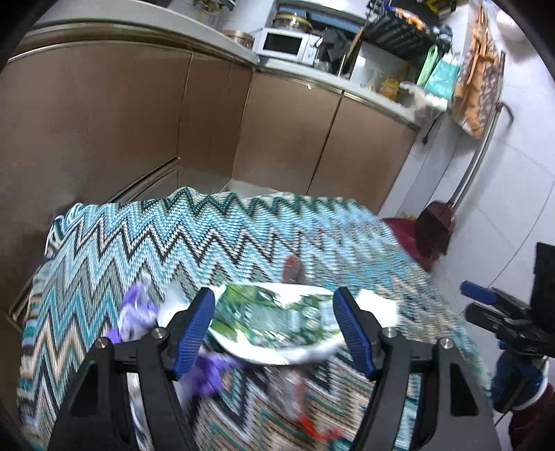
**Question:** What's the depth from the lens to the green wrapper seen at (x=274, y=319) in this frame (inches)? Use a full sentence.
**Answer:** From the viewpoint of this photo, the green wrapper seen at (x=274, y=319) is 6.8 inches away.

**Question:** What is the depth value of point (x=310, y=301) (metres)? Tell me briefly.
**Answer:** The camera is separated from point (x=310, y=301) by 0.189 metres.

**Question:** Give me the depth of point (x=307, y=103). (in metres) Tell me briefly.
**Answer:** The distance between the lens and point (x=307, y=103) is 0.902 metres.

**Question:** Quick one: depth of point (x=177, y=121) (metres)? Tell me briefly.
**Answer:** The depth of point (x=177, y=121) is 0.462 metres.

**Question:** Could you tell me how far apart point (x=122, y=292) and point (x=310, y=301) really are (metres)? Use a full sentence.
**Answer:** Taking depth into account, point (x=122, y=292) and point (x=310, y=301) are 0.188 metres apart.

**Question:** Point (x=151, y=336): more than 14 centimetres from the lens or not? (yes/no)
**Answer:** No

